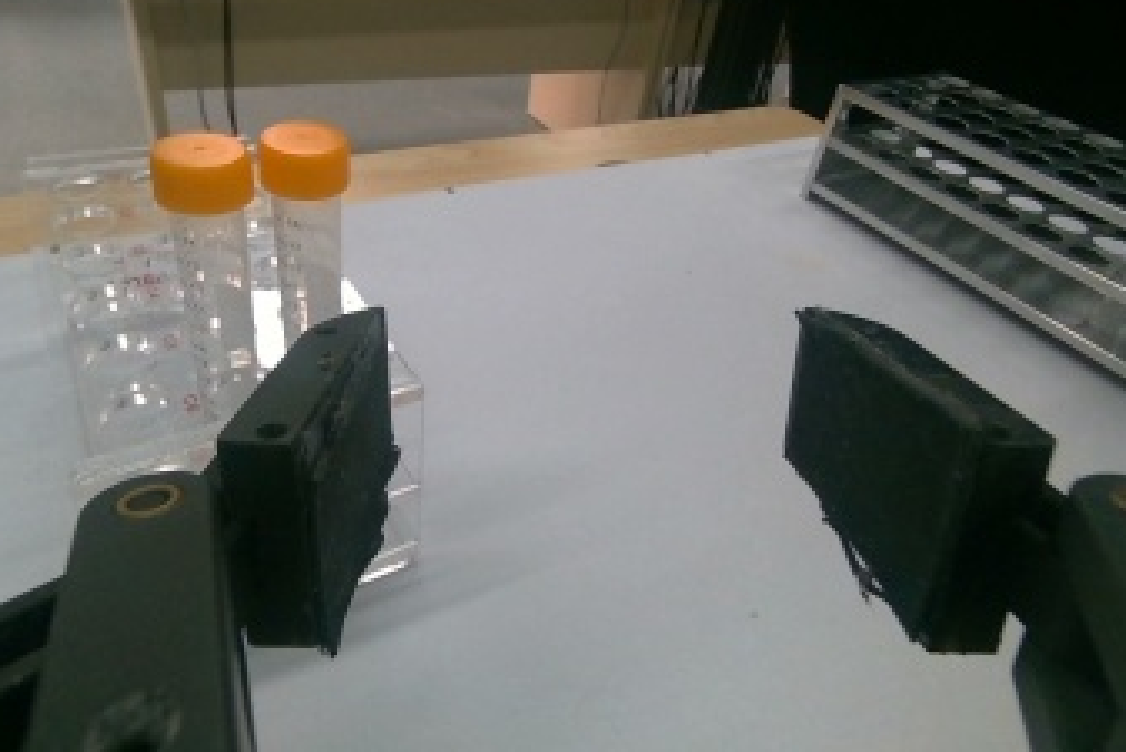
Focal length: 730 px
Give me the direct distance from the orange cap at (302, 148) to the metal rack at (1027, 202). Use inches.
Just about 15.2 inches.
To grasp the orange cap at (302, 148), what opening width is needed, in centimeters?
About 2.0 centimeters.
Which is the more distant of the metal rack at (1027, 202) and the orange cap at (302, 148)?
Probably the metal rack.
